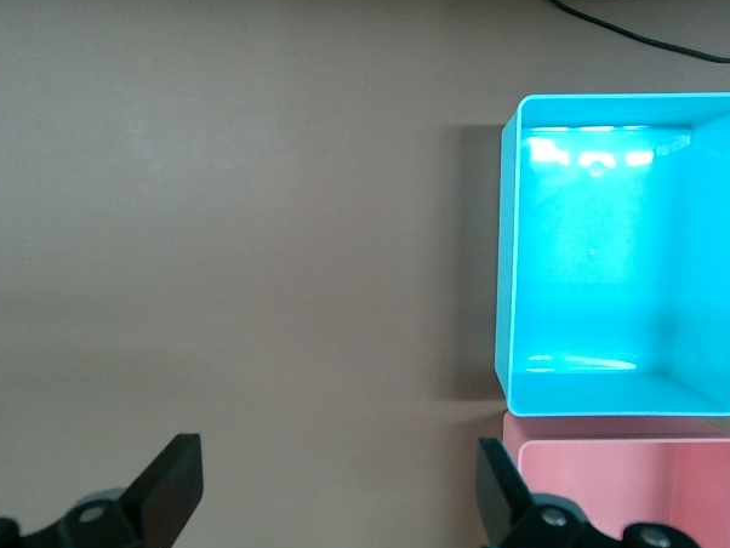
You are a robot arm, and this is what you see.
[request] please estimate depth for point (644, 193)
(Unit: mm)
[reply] about 536 mm
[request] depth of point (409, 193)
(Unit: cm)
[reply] about 54.9 cm
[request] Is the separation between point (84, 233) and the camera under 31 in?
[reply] yes
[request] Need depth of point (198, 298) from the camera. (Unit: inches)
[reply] about 22.7 in
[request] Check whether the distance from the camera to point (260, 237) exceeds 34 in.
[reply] no
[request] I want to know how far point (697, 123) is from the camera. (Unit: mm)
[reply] about 507 mm
